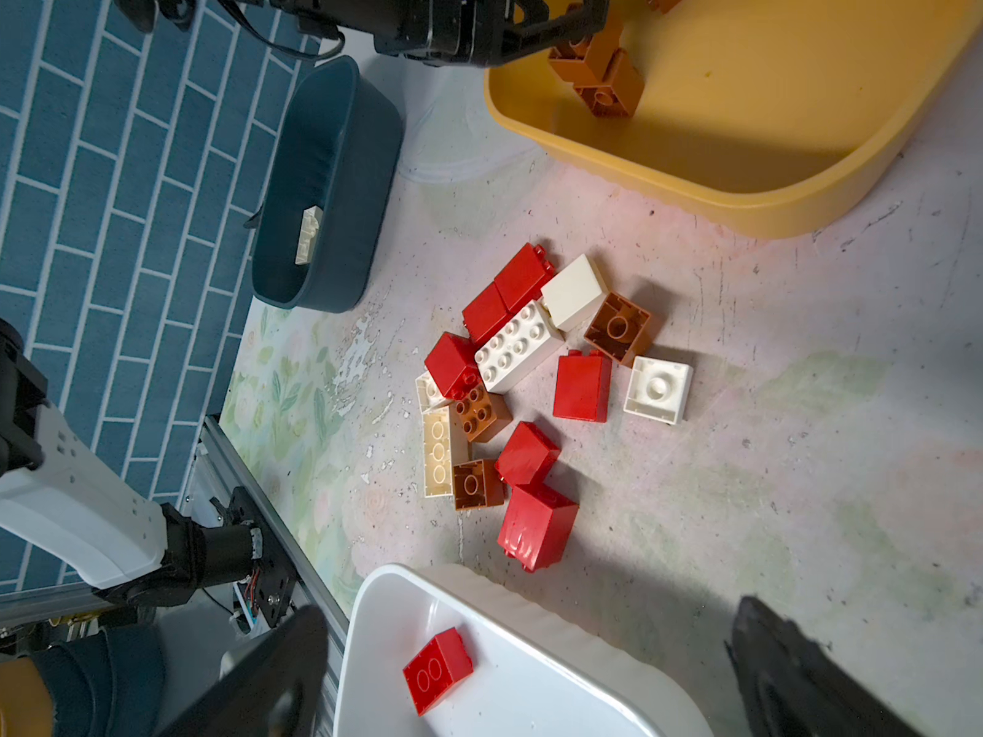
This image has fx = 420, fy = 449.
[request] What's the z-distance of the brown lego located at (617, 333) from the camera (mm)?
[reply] 257 mm, roughly.
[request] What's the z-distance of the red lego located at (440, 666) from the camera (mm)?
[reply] 295 mm, roughly.
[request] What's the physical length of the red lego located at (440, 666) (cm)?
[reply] 5 cm.
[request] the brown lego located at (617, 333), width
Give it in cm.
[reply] That'd be about 4 cm.
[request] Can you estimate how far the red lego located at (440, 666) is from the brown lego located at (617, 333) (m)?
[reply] Looks like 0.25 m.
